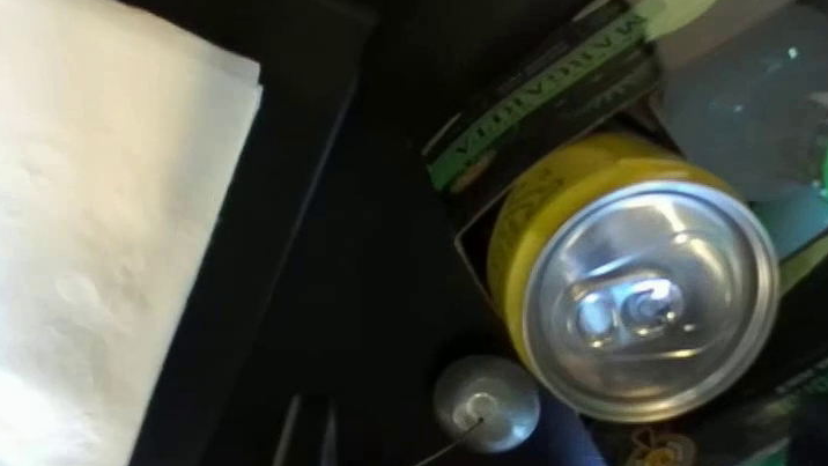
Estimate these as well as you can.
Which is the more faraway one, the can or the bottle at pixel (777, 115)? The bottle
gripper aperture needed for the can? 5.5 cm
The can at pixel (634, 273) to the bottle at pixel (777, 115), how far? 6.5 cm
